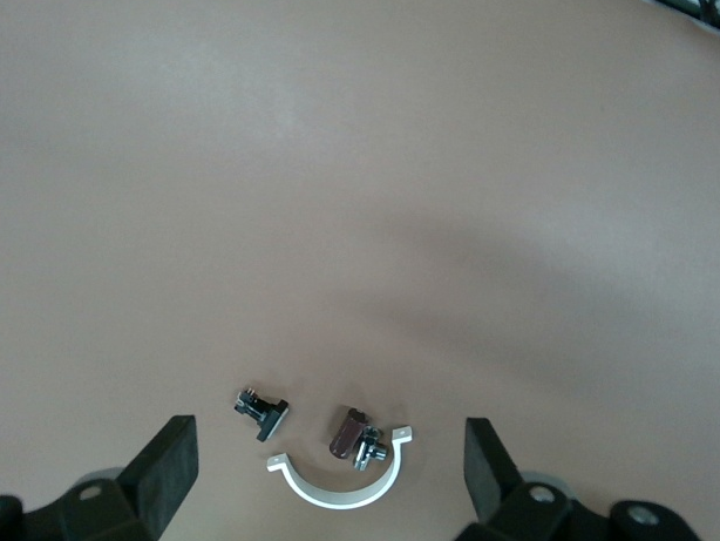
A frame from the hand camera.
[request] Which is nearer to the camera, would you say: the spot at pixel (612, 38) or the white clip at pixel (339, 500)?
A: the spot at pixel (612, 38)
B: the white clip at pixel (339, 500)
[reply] A
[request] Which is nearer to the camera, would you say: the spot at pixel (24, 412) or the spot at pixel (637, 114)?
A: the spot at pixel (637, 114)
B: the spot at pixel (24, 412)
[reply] A
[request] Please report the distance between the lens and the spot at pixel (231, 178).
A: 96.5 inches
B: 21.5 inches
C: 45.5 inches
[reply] B
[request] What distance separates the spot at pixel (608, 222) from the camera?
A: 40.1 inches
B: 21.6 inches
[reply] B
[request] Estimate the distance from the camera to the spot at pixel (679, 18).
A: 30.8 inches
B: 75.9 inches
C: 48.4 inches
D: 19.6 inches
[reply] D
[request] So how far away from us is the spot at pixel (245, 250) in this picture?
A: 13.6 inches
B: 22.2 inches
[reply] B
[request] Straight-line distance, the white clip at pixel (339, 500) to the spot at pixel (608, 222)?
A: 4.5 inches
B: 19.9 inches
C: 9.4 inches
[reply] B
